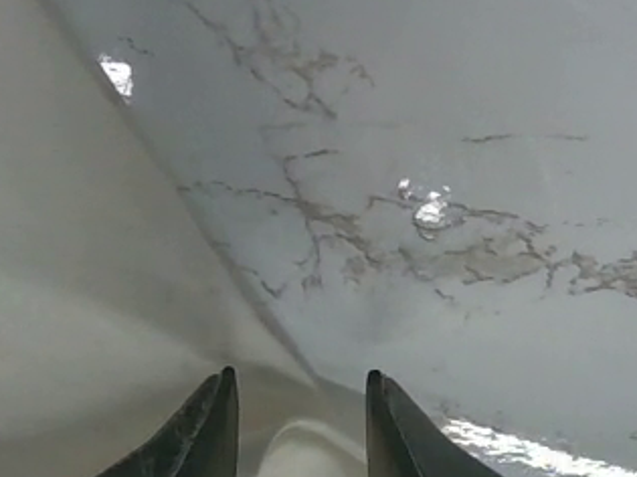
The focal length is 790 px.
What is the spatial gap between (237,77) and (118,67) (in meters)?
0.018

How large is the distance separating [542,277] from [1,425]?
0.381ft

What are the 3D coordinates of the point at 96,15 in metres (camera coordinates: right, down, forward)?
(-0.033, -0.033, 0.118)

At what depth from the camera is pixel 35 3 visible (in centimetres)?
11.7

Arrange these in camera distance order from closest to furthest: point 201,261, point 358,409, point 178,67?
point 178,67 < point 201,261 < point 358,409

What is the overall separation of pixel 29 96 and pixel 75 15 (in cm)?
1.6

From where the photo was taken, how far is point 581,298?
6.15 inches

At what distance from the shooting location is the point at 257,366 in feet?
0.527

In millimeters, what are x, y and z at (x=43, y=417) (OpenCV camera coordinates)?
(-58, 38, 165)

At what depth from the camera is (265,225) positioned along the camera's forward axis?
14.1cm

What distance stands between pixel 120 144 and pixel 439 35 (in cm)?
5.4

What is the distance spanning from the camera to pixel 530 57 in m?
0.127

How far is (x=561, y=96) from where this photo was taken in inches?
5.16

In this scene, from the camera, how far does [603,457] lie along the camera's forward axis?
0.185 metres

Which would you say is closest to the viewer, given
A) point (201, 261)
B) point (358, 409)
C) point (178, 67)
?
point (178, 67)

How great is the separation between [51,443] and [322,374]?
61mm

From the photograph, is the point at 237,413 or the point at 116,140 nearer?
the point at 116,140

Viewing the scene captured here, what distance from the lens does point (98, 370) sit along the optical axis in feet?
0.519

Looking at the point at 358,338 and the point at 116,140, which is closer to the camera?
the point at 116,140

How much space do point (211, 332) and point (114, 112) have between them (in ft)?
0.161

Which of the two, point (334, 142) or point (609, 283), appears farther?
point (609, 283)

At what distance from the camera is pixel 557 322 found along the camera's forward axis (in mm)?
159

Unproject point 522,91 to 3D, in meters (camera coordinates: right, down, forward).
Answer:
(0.033, -0.024, 0.130)
